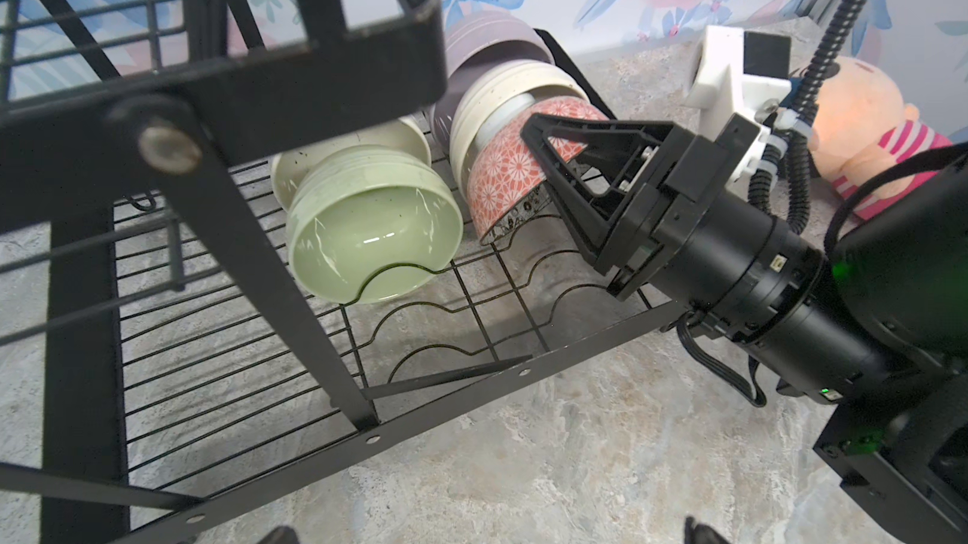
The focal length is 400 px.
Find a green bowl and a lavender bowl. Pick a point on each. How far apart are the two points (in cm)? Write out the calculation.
Green bowl: at (373, 247), depth ≈ 29.8 cm
Lavender bowl: at (488, 42), depth ≈ 28.6 cm
Gap across the image ≈ 16.0 cm
Depth gap = 29.8 - 28.6 = 1.2 cm
Total distance = √(gap across the image² + depth gap²) = √(16.0² + 1.2²) = 16.0 cm
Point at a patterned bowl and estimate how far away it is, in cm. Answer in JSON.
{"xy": [502, 178], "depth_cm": 23.7}
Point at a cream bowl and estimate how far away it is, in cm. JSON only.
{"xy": [502, 92], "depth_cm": 26.1}
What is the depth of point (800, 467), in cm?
28.8
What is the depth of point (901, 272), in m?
0.143
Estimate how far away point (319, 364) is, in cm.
14.5
